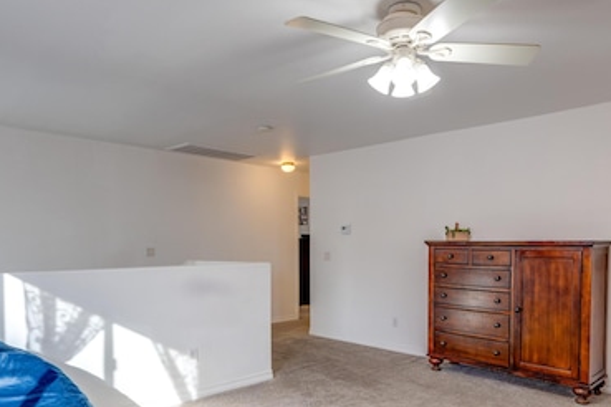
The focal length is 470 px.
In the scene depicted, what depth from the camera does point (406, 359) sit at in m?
4.98

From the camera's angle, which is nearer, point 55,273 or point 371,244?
point 55,273

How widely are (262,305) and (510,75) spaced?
113 inches

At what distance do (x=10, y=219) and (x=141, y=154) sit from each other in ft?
5.41

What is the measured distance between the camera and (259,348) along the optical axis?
4.38 metres

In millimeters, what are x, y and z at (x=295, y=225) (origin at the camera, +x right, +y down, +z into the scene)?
(-150, 399, 7721)

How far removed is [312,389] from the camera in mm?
4010

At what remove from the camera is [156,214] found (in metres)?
6.17

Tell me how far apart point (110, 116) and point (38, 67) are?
4.19 ft

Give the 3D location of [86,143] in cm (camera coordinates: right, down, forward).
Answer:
(-251, -66, 568)

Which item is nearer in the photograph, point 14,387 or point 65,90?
point 14,387

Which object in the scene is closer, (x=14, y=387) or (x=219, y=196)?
(x=14, y=387)

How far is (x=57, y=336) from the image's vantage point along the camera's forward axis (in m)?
3.29

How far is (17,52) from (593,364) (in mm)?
4745

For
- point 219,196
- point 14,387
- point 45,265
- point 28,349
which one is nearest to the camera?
point 14,387

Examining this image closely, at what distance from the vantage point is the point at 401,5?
241 cm

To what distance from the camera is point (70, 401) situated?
2492 mm

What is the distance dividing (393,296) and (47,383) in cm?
390

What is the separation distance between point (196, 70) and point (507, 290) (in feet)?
10.2

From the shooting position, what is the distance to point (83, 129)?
5203mm

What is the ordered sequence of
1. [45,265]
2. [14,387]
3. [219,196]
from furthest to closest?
[219,196] > [45,265] > [14,387]

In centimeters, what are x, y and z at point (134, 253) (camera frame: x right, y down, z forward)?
(-212, 66, 595)

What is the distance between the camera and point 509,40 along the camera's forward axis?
282 cm
